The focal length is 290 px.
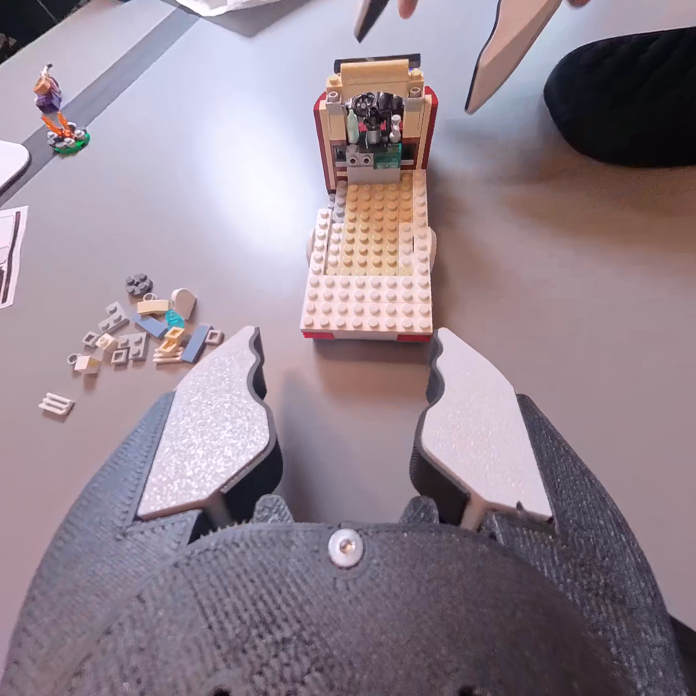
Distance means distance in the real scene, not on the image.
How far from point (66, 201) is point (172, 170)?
86 mm

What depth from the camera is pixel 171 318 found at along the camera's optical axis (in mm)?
177

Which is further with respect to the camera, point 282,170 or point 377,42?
point 377,42

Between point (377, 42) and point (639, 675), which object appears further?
point (377, 42)

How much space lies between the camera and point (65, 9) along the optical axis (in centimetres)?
133.0

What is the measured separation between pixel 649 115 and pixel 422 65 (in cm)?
18.3

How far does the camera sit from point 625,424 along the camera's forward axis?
0.136m

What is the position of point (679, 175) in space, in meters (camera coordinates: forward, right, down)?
(0.190, 0.215, -0.112)

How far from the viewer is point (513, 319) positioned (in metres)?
0.161

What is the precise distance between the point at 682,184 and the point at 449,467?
0.261 m

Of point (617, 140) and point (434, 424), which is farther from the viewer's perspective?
point (617, 140)

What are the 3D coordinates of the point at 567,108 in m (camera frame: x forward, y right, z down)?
(0.208, 0.157, -0.171)

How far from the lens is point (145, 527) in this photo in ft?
0.184

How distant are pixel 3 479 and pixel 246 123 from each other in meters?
0.294

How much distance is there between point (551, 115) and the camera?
221 mm

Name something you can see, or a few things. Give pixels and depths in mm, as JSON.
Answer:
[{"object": "partly built lego truck", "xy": [371, 233], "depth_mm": 169}]

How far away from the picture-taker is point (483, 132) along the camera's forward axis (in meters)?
0.223

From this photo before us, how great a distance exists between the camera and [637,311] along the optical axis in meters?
0.157
